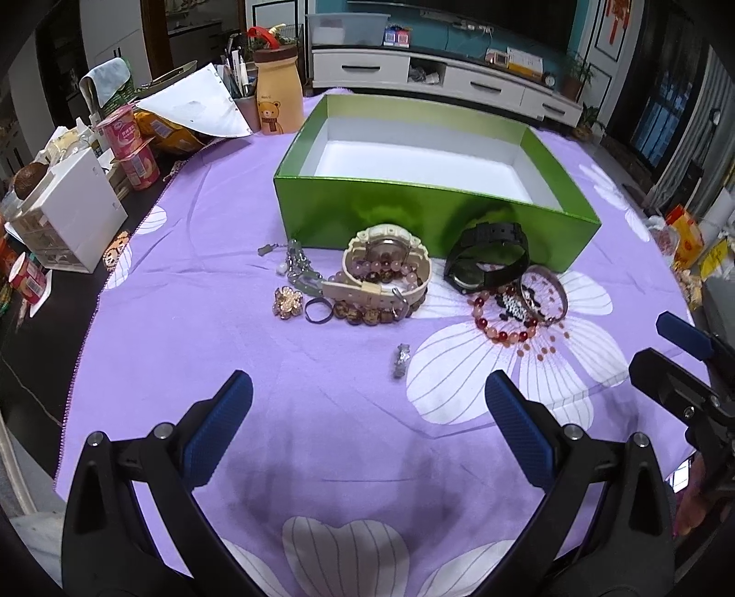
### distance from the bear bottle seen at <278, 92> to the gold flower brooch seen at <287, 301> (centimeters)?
~31.5 cm

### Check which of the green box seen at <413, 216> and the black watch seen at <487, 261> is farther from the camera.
the black watch

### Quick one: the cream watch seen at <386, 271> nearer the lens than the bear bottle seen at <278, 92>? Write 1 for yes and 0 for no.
1

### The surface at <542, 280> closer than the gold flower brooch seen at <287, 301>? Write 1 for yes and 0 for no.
0

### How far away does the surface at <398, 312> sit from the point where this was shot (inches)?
~7.8 in

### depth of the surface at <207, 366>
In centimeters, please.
~17.6 cm

